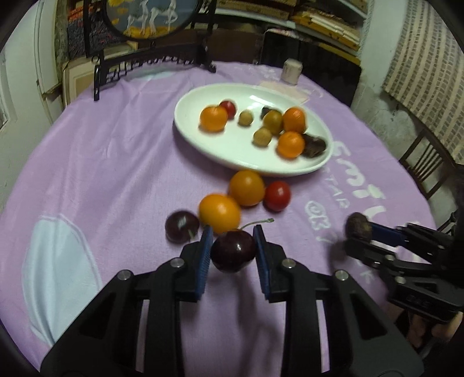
If the robot picked up the small red fruit at (229, 106) and carried it over to the orange fruit at (247, 189), would it move up or down in the image?
[A] up
[B] down
B
Destination is the dark plum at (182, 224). Moving the white plate at (231, 147) there: closer to the camera or farther from the camera?
[A] farther
[B] closer
B
is the orange fruit at (247, 189) more than 0.078 m across
[A] No
[B] Yes
A
Tell me whether the dark plum has to head closer to the camera or farther from the camera to reach the small red fruit at (229, 106).
[A] closer
[B] farther
B
